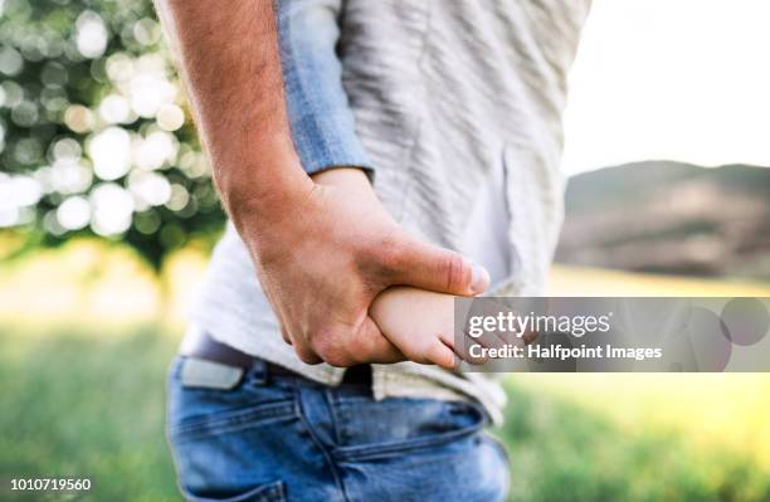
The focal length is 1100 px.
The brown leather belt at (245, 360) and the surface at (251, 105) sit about 25.4 cm from each other.
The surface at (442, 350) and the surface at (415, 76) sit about 26.7 cm from each other.
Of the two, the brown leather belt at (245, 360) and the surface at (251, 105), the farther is the brown leather belt at (245, 360).
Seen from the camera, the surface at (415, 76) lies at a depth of 94.5 cm.
